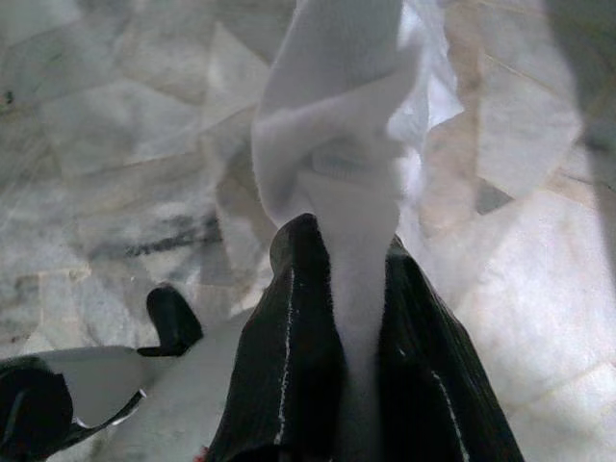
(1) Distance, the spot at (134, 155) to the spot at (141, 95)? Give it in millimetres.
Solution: 111 millimetres
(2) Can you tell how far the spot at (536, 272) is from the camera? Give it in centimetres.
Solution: 59.5 centimetres
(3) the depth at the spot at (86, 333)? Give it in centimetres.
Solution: 70.7 centimetres
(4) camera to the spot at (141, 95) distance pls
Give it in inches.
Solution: 27.8 inches
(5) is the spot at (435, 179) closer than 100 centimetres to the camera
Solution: Yes
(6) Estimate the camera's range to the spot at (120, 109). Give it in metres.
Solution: 0.715 metres
